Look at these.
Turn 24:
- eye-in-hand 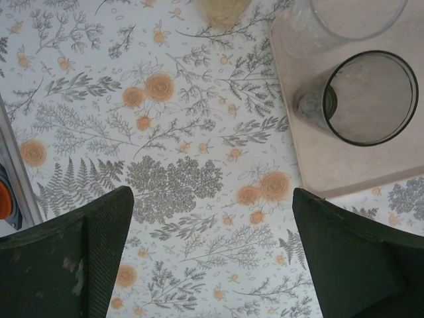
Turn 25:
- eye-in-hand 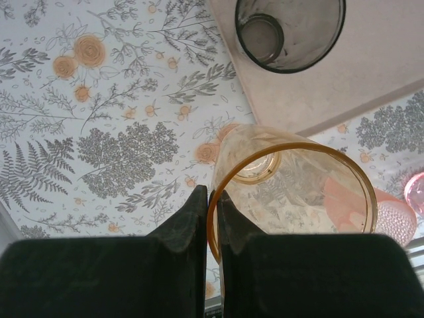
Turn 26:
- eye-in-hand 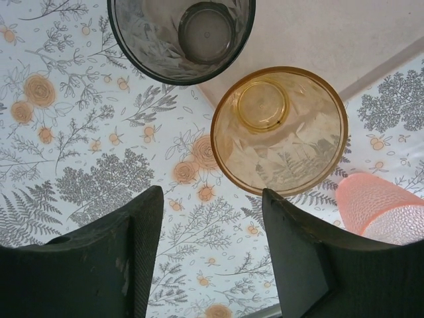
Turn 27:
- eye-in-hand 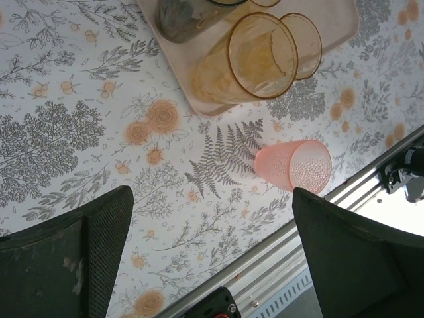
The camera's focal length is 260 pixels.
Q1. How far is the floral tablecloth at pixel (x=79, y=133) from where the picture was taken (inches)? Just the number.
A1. 12.5

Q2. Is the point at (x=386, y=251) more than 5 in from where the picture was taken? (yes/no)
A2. no

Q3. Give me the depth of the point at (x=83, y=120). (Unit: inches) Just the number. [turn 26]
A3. 12.7

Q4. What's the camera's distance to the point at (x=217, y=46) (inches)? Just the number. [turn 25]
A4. 13.0

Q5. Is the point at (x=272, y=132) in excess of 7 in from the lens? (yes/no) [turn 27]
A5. yes

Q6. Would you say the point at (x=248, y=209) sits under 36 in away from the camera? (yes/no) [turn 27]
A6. yes

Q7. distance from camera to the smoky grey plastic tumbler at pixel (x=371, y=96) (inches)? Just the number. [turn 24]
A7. 11.1

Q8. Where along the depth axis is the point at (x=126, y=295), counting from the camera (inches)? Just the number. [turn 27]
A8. 14.0

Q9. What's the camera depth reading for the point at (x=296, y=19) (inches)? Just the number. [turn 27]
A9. 12.8

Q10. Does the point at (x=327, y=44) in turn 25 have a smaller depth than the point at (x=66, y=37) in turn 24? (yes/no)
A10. yes

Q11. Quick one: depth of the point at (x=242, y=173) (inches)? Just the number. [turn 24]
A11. 15.3

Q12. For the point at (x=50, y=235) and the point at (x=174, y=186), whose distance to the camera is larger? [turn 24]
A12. point at (x=174, y=186)

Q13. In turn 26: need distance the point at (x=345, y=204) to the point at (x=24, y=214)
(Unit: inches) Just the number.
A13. 17.1

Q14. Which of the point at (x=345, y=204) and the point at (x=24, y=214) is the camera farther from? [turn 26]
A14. point at (x=24, y=214)

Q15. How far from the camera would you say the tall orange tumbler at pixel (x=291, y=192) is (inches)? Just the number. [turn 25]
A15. 7.4

